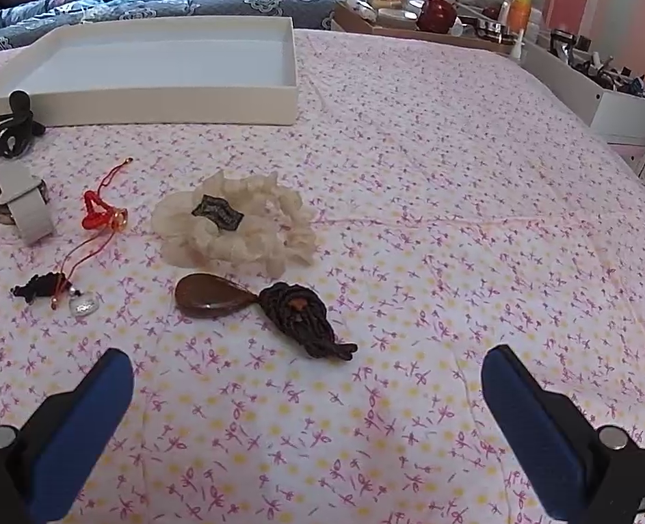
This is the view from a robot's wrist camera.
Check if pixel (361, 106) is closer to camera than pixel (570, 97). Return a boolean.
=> True
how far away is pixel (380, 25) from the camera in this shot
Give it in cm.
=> 64.2
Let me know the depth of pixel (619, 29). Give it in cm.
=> 67.3
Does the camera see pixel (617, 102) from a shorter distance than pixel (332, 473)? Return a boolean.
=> False
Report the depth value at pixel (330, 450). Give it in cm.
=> 15.3
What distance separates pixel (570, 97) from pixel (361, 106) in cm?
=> 47.7
